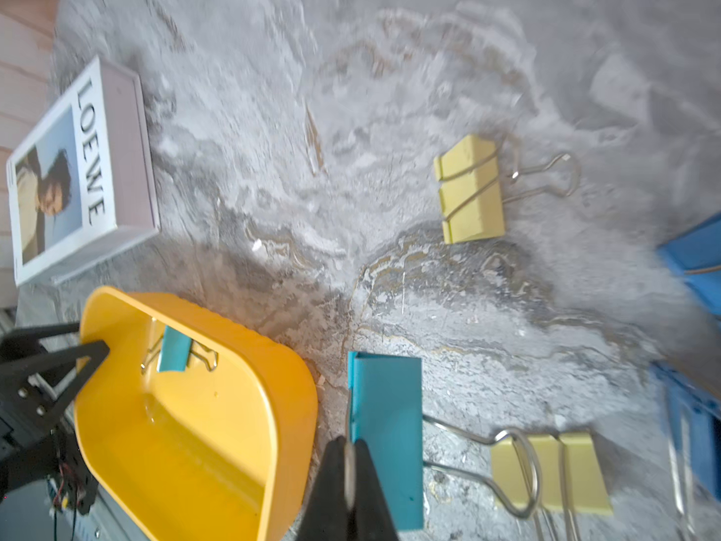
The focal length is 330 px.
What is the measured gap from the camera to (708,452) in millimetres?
123

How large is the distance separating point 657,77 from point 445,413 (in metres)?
0.196

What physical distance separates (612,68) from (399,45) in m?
0.120

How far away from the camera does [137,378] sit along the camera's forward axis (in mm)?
343

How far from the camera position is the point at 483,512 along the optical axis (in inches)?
7.97

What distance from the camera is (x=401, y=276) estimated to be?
8.72 inches

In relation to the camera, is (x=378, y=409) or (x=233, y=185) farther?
(x=233, y=185)

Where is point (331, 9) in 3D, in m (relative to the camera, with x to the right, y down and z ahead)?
(-0.022, -0.178, 0.240)

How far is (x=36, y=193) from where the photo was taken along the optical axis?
404mm

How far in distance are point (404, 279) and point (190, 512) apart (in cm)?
25.2

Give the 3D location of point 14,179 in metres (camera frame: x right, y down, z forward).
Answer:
(-0.480, -0.118, 0.441)

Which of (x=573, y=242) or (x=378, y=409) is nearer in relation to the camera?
(x=378, y=409)

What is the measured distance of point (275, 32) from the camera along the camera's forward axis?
26.4 cm

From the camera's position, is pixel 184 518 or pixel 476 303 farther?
pixel 184 518

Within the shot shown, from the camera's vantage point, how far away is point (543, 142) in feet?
0.596

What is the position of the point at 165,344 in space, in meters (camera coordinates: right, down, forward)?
(-0.186, 0.065, 0.311)

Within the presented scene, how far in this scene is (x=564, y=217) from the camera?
0.178 meters

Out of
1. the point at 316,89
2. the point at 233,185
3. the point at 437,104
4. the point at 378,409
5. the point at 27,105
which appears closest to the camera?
the point at 378,409

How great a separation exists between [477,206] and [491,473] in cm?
14.6

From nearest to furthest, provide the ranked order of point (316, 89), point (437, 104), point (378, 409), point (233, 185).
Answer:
point (378, 409), point (437, 104), point (316, 89), point (233, 185)

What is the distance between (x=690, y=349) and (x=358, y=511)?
0.176m

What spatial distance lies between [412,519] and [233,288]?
23.9cm

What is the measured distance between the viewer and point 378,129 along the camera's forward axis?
22.6 centimetres
